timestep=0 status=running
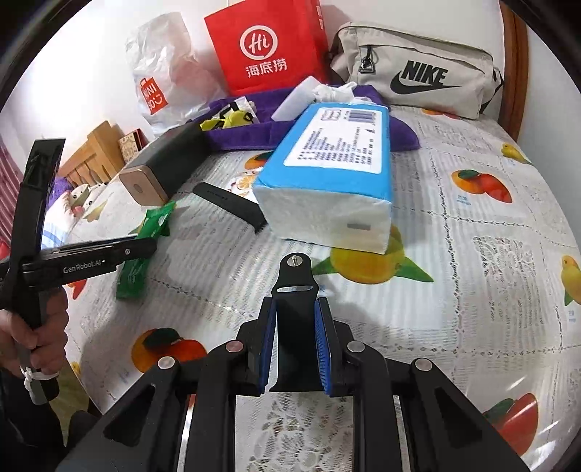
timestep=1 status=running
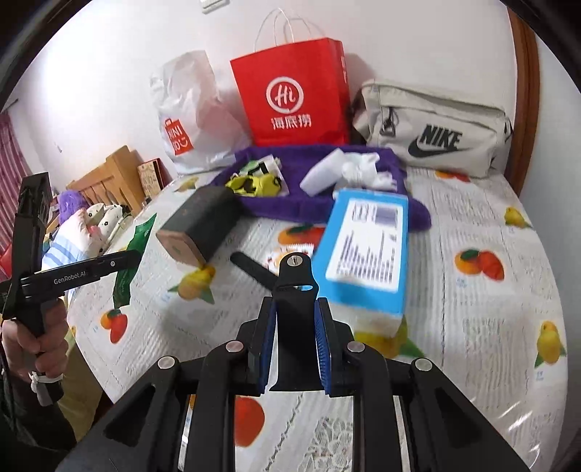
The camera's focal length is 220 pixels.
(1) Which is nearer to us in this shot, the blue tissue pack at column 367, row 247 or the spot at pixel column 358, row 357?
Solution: The spot at pixel column 358, row 357.
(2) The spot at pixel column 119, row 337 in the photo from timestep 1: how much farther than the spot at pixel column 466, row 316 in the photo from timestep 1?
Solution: ~56 millimeters.
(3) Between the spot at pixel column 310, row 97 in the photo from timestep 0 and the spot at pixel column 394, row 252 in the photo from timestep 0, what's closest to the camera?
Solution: The spot at pixel column 394, row 252 in the photo from timestep 0.
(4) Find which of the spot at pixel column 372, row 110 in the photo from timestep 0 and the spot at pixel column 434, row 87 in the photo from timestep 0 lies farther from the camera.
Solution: The spot at pixel column 434, row 87 in the photo from timestep 0.
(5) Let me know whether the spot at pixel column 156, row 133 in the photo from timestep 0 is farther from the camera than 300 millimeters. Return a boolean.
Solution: True
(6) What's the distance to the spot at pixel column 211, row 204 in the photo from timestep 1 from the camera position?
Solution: ~308 millimeters.
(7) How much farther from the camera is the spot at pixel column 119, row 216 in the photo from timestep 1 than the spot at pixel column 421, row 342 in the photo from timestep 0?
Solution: 885 millimeters.
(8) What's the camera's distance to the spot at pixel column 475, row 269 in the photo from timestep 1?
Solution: ~219 millimeters.
